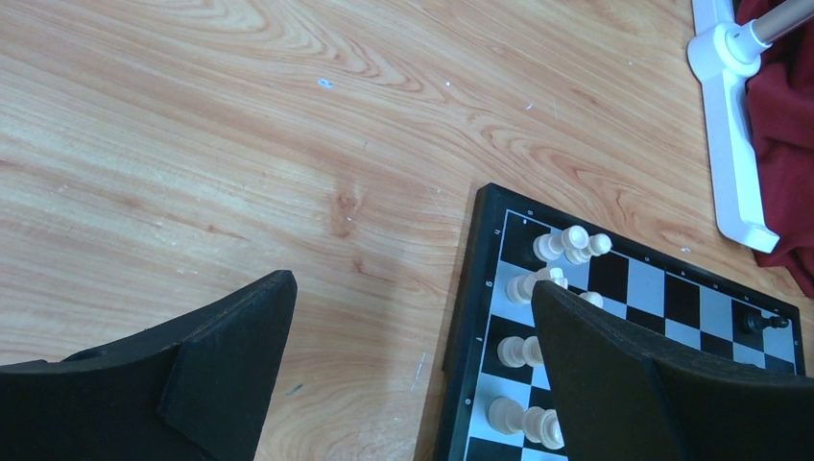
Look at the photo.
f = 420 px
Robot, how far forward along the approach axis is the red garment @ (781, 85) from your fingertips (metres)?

0.259 metres or so.

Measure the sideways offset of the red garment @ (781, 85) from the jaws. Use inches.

It comes to 12.7 inches right.

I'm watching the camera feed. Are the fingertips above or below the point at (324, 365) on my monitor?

In the camera image, the fingertips are above the point at (324, 365).

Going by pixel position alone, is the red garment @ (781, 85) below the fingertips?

No.

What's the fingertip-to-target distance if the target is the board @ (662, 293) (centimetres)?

About 21.1 centimetres from the board @ (662, 293).

